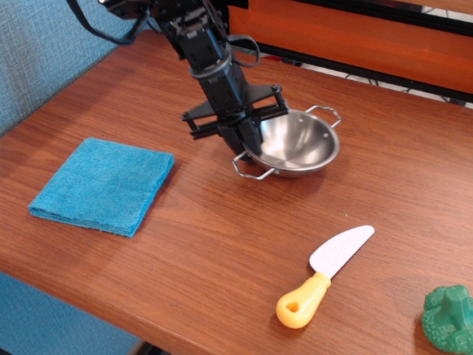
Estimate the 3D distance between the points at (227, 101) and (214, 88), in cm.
1.8
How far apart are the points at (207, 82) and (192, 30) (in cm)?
4.7
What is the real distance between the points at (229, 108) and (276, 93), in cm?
4.6
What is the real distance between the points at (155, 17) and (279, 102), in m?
0.135
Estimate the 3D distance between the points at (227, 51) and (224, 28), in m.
0.019
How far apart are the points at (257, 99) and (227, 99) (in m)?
0.028
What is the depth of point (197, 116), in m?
0.473
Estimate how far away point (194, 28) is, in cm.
41.5
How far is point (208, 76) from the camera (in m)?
0.426
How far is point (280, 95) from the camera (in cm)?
45.9
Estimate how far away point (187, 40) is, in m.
0.411
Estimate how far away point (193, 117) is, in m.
0.475
